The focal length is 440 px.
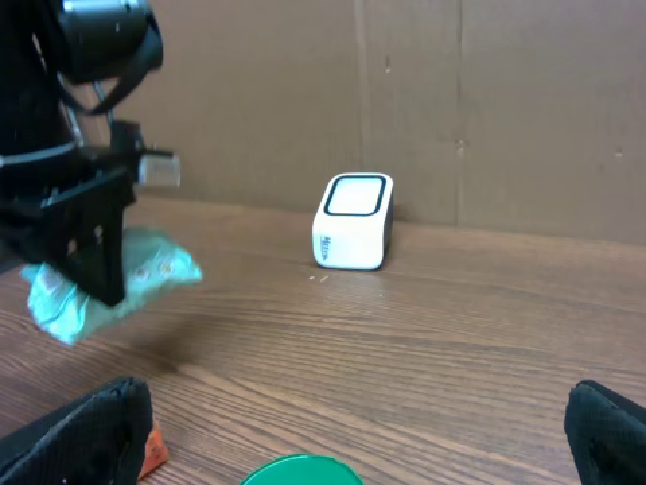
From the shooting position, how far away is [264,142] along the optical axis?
0.750 meters

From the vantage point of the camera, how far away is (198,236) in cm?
70.3

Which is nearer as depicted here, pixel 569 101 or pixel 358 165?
pixel 569 101

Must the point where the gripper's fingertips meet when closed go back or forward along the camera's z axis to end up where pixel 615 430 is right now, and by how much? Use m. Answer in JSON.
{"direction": "back", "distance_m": 0.022}

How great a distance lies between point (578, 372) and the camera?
1.120 feet

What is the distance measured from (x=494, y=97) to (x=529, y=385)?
365 mm

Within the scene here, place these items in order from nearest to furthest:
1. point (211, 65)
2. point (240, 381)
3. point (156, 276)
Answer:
point (156, 276)
point (240, 381)
point (211, 65)

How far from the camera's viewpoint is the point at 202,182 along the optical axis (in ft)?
2.850

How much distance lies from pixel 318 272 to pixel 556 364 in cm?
28.9

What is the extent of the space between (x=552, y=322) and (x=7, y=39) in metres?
0.465

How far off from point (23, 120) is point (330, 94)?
0.447 meters

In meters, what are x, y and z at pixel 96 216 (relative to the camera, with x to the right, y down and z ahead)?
(-0.149, -0.017, 0.300)

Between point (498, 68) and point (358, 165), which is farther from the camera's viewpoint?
point (358, 165)

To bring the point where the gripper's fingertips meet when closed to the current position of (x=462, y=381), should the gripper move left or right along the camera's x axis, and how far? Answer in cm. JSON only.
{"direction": "right", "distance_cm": 10.6}

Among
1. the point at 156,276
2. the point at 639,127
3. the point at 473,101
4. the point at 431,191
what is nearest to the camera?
the point at 156,276

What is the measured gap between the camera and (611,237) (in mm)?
534

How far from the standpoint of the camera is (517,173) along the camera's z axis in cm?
56.1

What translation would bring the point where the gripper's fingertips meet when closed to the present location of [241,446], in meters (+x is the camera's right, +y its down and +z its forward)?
(-0.066, 0.113, 0.226)

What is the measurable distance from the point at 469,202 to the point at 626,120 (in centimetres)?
21.4

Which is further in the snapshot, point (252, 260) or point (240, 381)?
point (252, 260)

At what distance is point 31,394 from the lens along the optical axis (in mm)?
403

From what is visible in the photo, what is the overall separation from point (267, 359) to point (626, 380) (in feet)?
0.994

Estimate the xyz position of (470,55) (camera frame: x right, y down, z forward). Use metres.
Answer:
(0.185, -0.234, 0.532)

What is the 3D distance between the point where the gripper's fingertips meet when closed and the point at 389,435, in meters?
0.243

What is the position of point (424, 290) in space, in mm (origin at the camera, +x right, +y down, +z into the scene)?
(115, 54, 483)

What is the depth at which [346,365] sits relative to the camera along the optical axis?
386 mm

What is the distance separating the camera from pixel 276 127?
0.726 metres
